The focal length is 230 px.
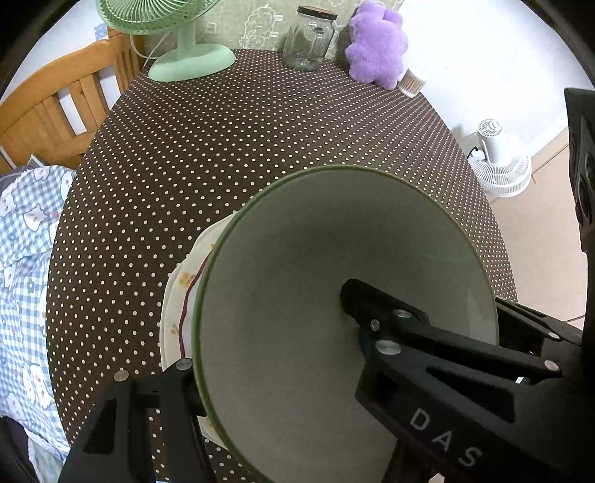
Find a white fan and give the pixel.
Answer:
(498, 164)

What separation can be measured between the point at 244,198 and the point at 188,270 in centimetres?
10.1

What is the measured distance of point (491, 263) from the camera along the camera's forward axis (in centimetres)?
28.2

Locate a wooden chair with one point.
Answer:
[56, 107]

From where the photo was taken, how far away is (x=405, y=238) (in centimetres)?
10.5

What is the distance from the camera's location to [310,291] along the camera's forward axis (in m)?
0.106

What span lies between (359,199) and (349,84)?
0.410m

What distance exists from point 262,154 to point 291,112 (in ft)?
0.331

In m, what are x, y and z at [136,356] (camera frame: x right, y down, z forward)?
(-0.136, 0.082, 0.142)

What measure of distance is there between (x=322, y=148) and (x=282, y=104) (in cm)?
10.2

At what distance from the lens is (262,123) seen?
0.829 ft

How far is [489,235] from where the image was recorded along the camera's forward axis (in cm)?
30.5

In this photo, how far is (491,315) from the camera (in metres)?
0.082

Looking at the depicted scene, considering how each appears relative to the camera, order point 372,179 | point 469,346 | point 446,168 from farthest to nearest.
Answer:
1. point 446,168
2. point 372,179
3. point 469,346

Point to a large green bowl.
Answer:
(297, 282)

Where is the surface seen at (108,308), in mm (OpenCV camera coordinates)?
(-169, 45, 146)

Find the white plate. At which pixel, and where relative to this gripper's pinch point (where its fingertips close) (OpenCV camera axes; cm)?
[178, 308], offset (-7.6, -0.3, -0.4)

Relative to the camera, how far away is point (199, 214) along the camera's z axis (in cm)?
19.6

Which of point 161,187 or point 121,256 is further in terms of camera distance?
point 161,187

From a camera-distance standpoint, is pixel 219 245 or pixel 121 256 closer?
pixel 219 245

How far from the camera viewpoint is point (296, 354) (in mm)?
98
